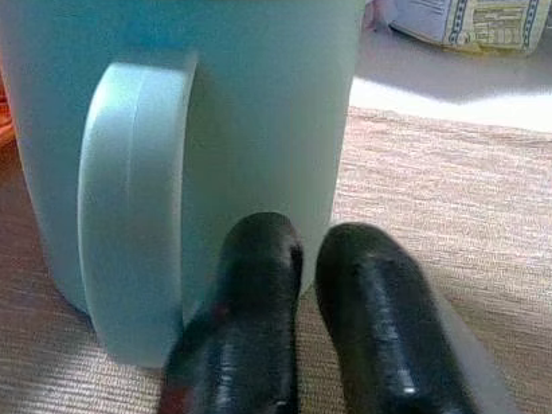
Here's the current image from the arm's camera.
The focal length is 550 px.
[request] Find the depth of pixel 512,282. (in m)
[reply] 0.149 meters
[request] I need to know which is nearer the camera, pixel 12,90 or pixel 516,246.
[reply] pixel 12,90
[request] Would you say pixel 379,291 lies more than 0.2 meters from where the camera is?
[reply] no
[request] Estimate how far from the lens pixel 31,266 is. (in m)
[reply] 0.141 meters
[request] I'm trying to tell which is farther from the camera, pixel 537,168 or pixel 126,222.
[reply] pixel 537,168
